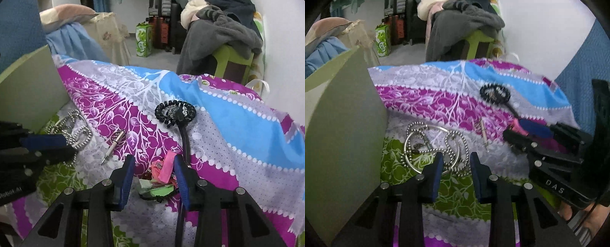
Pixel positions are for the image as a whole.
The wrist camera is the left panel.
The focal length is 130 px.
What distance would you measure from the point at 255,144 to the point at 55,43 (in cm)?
59.8

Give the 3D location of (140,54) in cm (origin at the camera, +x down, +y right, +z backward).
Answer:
(-73.2, -12.9, -122.3)

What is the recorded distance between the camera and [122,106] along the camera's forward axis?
170mm

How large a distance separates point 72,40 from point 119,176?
0.548 meters

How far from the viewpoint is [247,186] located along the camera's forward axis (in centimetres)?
10.9

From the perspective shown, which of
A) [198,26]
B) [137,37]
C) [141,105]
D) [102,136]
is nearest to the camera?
[102,136]

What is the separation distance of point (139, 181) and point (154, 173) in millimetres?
18

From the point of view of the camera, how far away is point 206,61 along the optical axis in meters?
0.503

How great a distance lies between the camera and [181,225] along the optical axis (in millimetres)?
89

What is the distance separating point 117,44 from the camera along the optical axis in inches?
25.06

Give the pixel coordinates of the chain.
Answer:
(82,134)

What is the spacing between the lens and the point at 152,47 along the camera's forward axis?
1.394 metres

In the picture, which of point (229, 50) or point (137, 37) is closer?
point (229, 50)

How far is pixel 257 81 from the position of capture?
305 mm

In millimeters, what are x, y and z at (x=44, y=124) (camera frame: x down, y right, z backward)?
(1, -175, -158)

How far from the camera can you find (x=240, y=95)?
0.171m

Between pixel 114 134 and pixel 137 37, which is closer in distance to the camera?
pixel 114 134

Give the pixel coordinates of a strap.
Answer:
[175,112]

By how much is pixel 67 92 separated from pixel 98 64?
0.372ft
